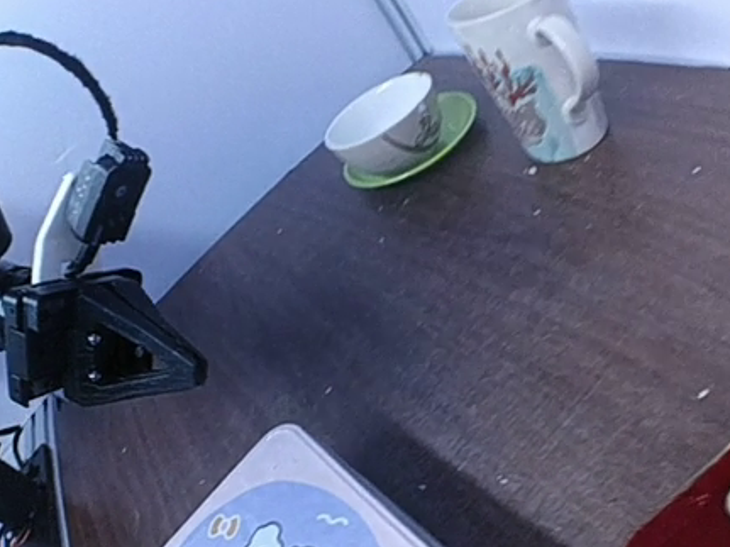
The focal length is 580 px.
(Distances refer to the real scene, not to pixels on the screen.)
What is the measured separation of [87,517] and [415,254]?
0.390 meters

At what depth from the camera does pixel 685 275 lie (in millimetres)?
301

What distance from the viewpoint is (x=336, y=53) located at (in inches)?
30.67

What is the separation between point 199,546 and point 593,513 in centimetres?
20.8

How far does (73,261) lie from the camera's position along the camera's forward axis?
0.985ft

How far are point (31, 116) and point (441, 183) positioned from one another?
1.617 ft

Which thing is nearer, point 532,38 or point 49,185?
point 532,38

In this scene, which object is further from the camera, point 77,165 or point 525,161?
point 77,165

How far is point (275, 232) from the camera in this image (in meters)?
0.632

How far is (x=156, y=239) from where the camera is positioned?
72.2 cm

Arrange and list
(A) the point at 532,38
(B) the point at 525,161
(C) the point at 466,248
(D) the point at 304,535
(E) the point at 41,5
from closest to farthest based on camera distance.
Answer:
1. (D) the point at 304,535
2. (A) the point at 532,38
3. (C) the point at 466,248
4. (B) the point at 525,161
5. (E) the point at 41,5

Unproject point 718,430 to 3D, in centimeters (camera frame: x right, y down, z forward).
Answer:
(16.8, 7.4, 23.0)

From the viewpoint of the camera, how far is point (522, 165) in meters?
0.468

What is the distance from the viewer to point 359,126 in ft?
1.911

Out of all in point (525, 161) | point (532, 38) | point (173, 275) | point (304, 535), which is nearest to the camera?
point (304, 535)

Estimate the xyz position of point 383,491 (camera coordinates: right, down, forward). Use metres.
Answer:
(0.010, 0.127, 0.319)

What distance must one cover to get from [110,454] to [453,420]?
0.372 metres

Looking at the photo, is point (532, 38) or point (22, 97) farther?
point (22, 97)

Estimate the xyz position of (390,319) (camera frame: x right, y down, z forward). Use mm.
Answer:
(19, 34, 423)

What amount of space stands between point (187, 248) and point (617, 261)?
56.9 cm

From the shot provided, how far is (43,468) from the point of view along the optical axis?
1.845 ft

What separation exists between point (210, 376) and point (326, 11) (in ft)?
1.741

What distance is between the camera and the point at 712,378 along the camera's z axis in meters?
0.249
